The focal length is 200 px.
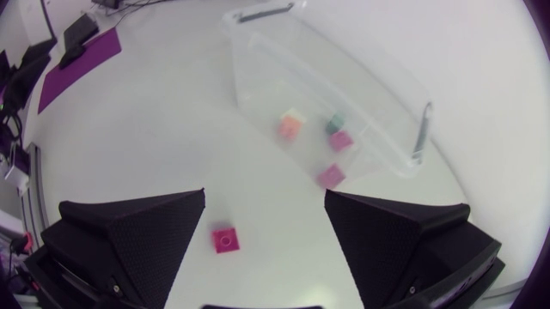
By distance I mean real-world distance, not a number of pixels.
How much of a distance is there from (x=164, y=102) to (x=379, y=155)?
1.190ft

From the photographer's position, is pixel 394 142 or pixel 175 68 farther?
pixel 175 68

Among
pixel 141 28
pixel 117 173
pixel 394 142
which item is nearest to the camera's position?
pixel 394 142

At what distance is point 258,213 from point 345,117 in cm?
18.4

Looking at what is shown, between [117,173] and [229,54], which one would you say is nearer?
[117,173]

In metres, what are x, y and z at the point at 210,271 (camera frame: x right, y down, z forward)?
(-0.077, 0.174, 0.219)

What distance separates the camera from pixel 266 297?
0.694ft

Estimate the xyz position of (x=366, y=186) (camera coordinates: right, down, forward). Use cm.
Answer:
(18.2, 7.7, 32.0)

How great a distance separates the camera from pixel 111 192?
9.37 inches

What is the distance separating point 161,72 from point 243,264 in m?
0.414

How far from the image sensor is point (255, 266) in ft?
0.764

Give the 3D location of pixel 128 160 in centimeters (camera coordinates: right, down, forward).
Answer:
(-23.5, 2.6, 27.1)

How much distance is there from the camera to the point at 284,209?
0.280 m

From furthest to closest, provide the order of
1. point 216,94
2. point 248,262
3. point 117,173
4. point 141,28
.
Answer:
point 141,28, point 216,94, point 117,173, point 248,262

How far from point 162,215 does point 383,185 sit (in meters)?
0.379

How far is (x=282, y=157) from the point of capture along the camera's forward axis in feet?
1.054

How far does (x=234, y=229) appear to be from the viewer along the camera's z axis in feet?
0.753

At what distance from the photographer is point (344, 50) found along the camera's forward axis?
0.284 metres

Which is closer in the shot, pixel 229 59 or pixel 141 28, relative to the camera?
pixel 229 59

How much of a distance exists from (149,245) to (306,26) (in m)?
0.369

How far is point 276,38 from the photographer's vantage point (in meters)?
0.305

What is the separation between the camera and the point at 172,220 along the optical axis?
68mm

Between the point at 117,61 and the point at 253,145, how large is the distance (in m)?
0.450
